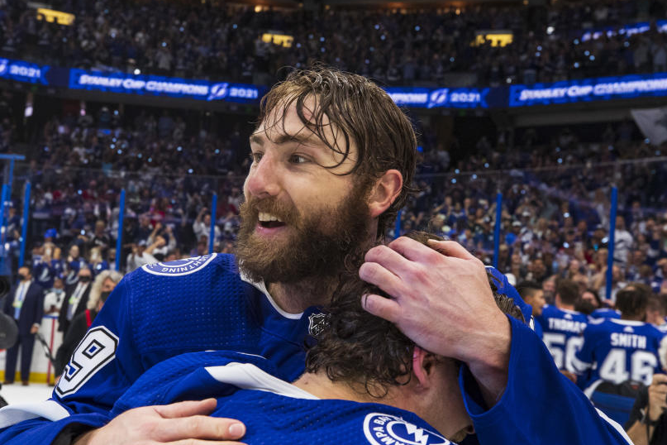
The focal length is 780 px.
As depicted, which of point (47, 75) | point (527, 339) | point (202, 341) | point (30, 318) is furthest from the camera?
point (47, 75)

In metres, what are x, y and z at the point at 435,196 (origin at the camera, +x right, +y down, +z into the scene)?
(1.21, -0.30, 9.23)

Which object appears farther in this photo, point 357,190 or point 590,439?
point 357,190

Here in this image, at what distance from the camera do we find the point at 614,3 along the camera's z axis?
2200 centimetres

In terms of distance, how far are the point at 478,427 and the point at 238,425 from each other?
38 centimetres

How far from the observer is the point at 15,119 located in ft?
76.5

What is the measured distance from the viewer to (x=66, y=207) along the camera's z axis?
35.0 ft

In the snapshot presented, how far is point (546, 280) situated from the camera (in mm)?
8979

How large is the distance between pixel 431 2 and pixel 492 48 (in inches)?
148

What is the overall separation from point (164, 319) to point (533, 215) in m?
8.44

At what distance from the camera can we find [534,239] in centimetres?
938

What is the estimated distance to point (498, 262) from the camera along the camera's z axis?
31.7 ft

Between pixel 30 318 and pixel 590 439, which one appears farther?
pixel 30 318

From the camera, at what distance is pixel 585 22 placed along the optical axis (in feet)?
72.1

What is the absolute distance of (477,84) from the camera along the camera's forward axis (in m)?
22.1

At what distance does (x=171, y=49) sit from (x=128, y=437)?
2412cm

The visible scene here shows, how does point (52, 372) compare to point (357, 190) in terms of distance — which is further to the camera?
point (52, 372)

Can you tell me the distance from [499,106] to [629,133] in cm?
340

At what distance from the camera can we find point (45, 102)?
2385cm

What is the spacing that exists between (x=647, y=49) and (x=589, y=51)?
4.88ft

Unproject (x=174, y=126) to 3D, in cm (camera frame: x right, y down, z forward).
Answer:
(-493, -298, 2400)

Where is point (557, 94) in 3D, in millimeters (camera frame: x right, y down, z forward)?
(5771, -3284, 20433)

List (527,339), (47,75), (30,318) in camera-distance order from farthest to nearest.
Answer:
(47,75), (30,318), (527,339)
